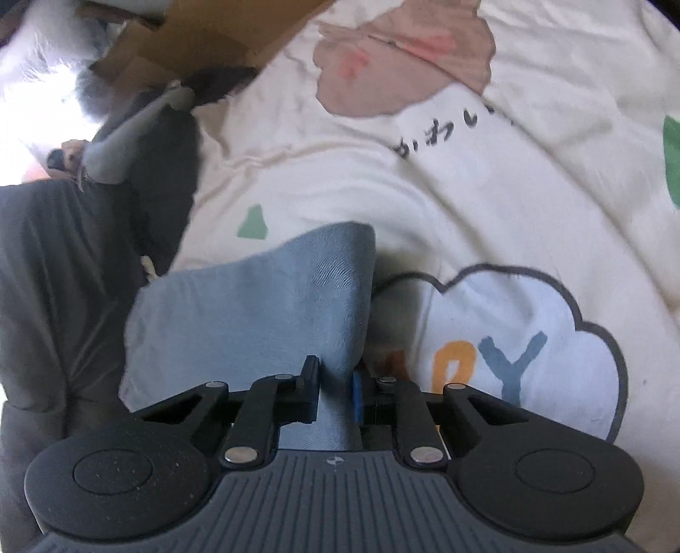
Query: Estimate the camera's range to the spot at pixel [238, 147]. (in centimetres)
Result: 36.3 centimetres
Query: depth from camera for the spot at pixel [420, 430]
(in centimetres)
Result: 6.8 centimetres
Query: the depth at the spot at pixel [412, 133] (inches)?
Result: 6.9 inches
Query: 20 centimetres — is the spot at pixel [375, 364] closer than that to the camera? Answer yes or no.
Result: Yes
